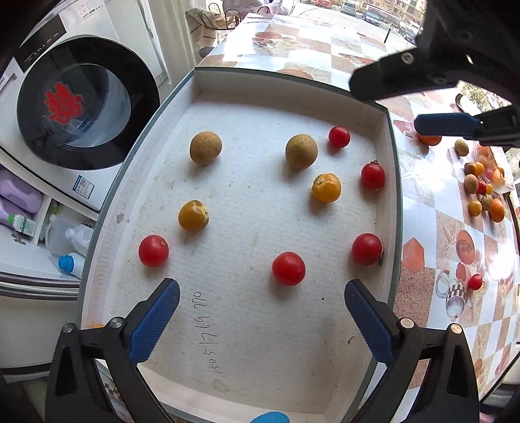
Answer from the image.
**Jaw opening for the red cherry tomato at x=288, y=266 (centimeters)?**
2.0 cm

